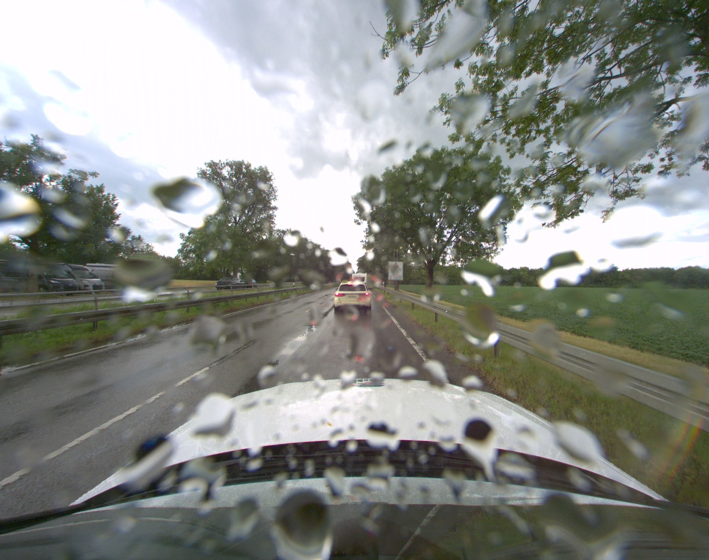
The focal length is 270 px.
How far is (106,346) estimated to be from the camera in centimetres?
691

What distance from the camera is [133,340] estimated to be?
7.00m

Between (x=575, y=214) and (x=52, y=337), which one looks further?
(x=575, y=214)

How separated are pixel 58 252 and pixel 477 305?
52537 millimetres

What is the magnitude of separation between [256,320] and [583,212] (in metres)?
11.9

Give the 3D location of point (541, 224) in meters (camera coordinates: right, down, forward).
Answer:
(5.41, -1.58, 7.88)

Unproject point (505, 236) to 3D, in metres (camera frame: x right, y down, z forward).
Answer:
(9.98, -2.80, 18.15)

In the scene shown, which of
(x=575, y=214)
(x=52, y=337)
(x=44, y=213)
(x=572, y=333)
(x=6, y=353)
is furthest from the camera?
(x=44, y=213)

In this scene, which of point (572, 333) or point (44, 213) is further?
point (44, 213)

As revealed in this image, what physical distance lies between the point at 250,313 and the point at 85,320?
6.27 m

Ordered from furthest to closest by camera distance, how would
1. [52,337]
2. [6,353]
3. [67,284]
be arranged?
[67,284], [52,337], [6,353]

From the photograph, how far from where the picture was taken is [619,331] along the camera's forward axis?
12971mm

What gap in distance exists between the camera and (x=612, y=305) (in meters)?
30.1

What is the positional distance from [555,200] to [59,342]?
13706 millimetres

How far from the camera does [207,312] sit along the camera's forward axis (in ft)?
40.6

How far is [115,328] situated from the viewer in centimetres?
791

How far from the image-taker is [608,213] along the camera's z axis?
7.87 meters

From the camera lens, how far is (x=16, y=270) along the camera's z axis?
18962 millimetres

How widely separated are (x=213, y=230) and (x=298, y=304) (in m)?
34.5

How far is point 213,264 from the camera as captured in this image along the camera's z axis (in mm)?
41844

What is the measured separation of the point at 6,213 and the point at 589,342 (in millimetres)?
30713

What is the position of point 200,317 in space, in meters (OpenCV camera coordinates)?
(-6.64, 1.63, 11.12)

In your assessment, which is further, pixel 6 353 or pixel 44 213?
pixel 44 213
